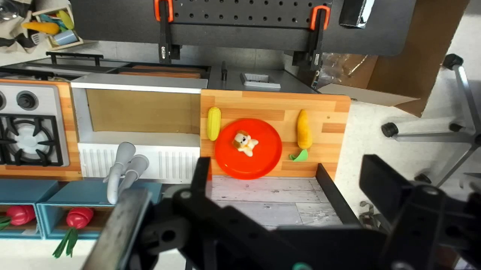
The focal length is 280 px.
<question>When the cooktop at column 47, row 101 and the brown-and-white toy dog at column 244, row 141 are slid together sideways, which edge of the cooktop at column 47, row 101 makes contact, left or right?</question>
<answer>right</answer>
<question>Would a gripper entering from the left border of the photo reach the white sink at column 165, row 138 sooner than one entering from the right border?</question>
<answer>yes</answer>
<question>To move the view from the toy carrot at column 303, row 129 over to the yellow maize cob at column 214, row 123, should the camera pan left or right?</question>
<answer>left</answer>
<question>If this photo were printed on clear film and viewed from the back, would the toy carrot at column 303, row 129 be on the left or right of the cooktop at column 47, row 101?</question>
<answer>left</answer>
